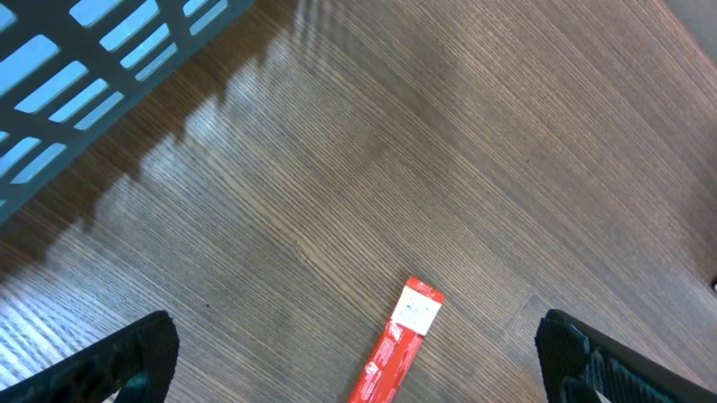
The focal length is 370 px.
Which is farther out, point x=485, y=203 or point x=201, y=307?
Point x=485, y=203 sits farther back.
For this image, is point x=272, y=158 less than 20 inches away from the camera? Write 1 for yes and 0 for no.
1
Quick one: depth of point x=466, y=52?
Roughly 11.0 inches.
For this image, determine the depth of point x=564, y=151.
Around 11.6 inches.
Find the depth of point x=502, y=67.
Roughly 11.2 inches from the viewpoint.
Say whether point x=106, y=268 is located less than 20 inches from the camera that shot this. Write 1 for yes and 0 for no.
1
